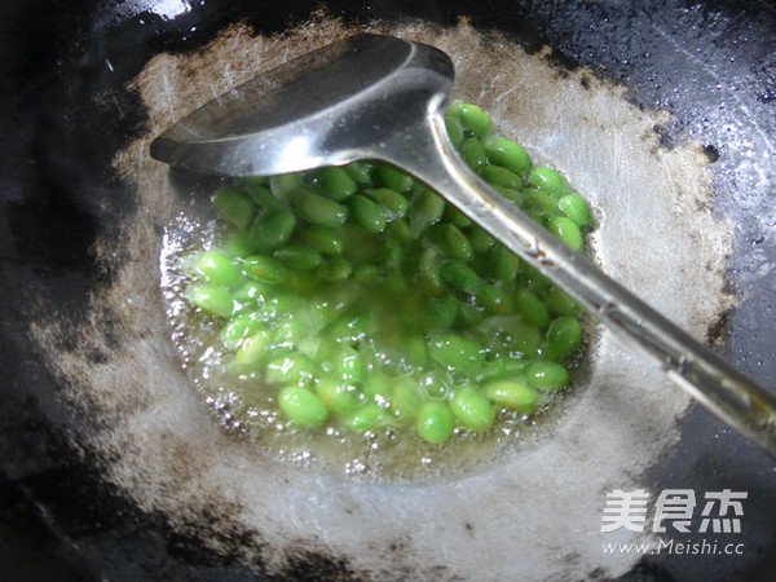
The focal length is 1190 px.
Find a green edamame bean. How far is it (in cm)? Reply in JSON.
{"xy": [454, 351], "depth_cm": 35.5}
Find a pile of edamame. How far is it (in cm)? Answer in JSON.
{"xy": [391, 295], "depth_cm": 36.9}
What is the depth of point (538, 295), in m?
0.373
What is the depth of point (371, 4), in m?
0.419
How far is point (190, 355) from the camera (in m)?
0.365
